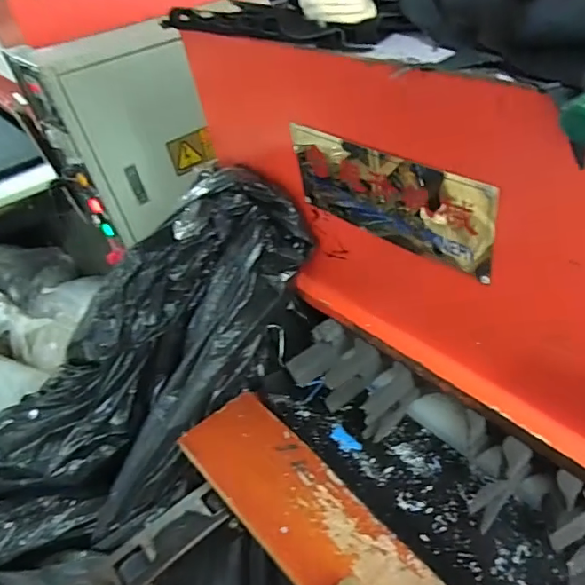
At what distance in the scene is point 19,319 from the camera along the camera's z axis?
154.9 cm

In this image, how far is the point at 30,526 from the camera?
2.757ft

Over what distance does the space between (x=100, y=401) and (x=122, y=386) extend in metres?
0.04

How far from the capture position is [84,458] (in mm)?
901

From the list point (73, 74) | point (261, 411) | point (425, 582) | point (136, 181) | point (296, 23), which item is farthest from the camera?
point (136, 181)

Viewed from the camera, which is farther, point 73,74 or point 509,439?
point 73,74

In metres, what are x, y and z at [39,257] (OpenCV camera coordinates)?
(-1.165, -0.158, 2.551)

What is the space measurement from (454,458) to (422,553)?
0.443 feet

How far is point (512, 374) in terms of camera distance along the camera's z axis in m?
0.49

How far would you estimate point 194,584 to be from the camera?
942mm

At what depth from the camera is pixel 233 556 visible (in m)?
0.84

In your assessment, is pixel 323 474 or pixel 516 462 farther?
pixel 323 474

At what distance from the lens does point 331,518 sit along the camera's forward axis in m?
0.56

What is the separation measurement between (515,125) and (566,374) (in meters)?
0.23

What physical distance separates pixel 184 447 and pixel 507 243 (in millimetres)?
502

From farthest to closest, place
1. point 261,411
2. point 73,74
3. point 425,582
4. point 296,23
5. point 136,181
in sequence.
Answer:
point 136,181
point 73,74
point 261,411
point 296,23
point 425,582

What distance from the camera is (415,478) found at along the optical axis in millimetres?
595

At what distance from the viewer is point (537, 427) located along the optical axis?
1.570 ft

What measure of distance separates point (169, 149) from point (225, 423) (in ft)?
2.21

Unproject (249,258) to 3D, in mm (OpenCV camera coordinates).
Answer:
(-52, -43, 671)

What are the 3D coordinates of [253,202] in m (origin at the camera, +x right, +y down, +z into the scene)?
(-0.048, -0.116, 0.673)

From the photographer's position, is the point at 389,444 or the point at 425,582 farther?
the point at 389,444

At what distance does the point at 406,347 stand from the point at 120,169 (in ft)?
2.50
